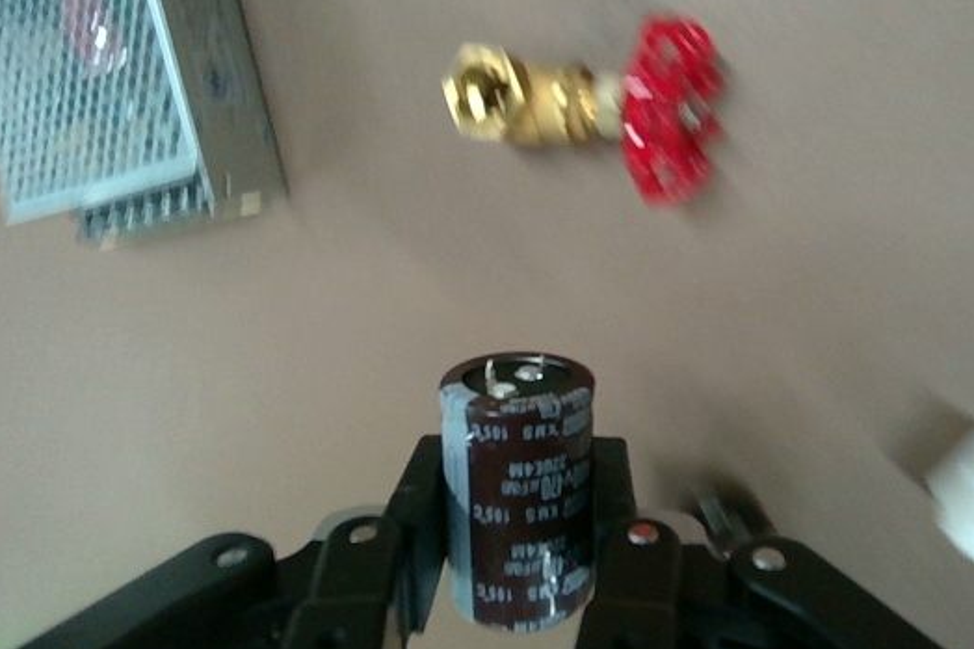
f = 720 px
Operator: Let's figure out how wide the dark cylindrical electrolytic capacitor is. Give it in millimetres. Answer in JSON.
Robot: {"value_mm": 26}
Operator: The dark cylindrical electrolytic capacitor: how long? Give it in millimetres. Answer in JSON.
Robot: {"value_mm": 51}
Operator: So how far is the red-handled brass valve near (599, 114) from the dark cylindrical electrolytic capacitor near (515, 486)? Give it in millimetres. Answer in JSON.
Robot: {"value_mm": 115}
